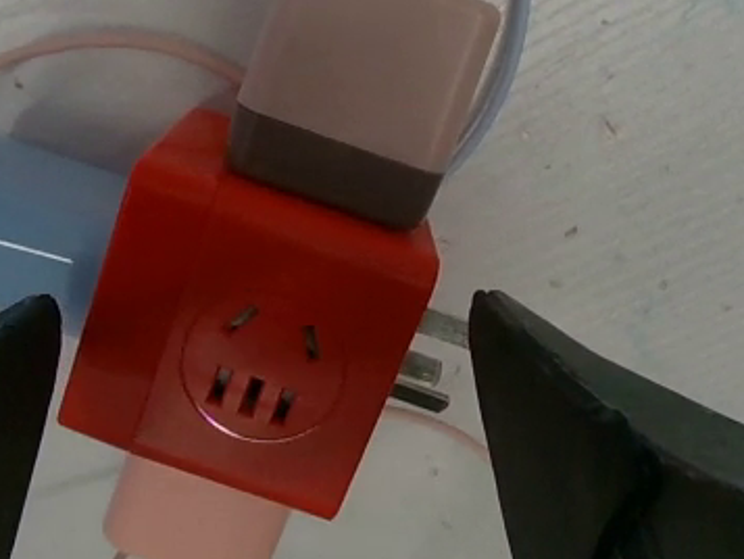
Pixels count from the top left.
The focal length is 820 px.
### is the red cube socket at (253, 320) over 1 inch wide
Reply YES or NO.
YES.

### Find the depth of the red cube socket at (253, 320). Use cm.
14.8

